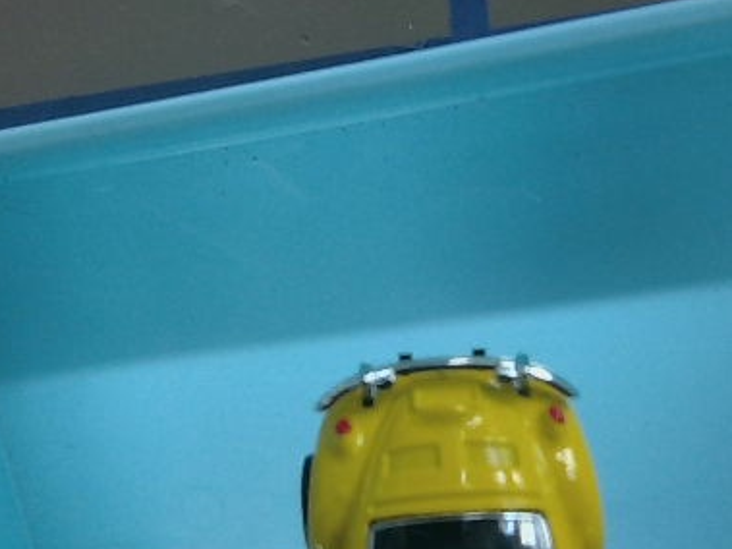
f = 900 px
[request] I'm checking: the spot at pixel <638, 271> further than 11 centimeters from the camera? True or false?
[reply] true
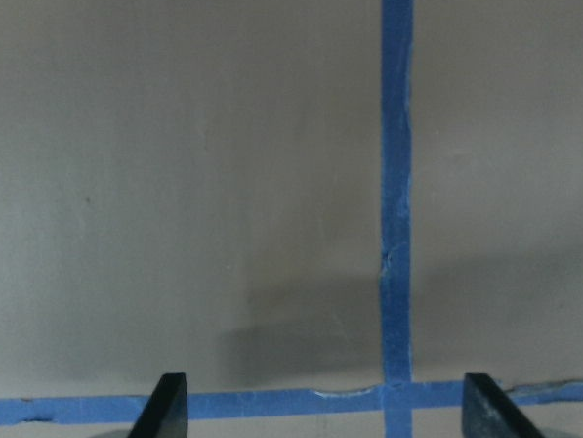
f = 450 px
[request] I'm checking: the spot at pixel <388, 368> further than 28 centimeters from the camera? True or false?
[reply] false
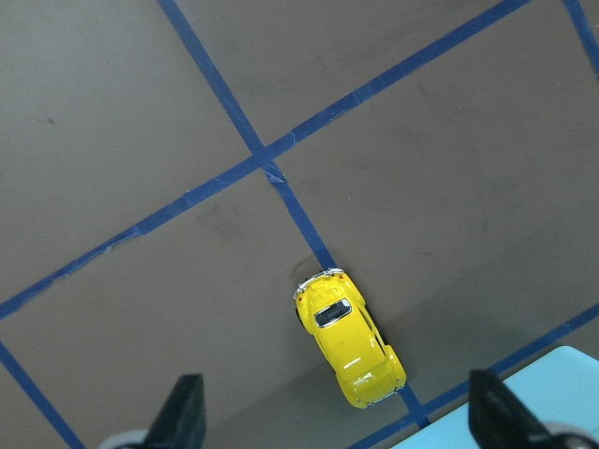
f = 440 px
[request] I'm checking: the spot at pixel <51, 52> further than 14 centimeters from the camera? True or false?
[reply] true
